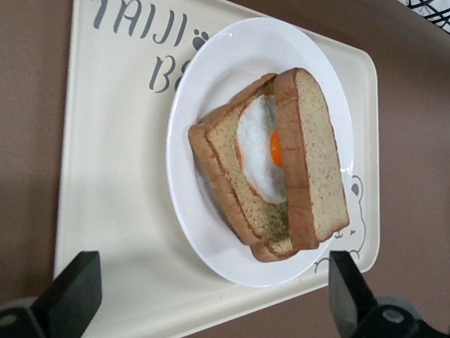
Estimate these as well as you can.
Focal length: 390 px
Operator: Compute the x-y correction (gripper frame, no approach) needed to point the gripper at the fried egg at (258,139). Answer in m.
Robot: 0.024 to the right, then 0.029 up
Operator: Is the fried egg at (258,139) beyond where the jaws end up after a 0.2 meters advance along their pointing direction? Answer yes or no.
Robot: no
